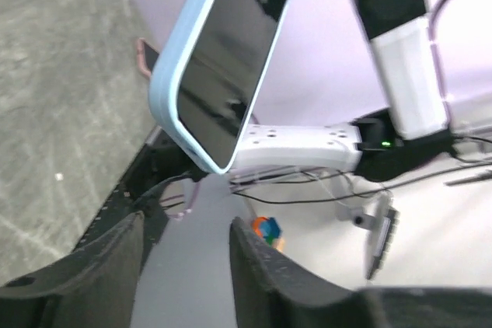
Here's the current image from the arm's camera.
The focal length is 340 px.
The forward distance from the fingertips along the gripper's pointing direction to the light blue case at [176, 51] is 3 cm.
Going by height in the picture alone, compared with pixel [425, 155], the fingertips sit lower.
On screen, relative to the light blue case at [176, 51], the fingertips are lower.
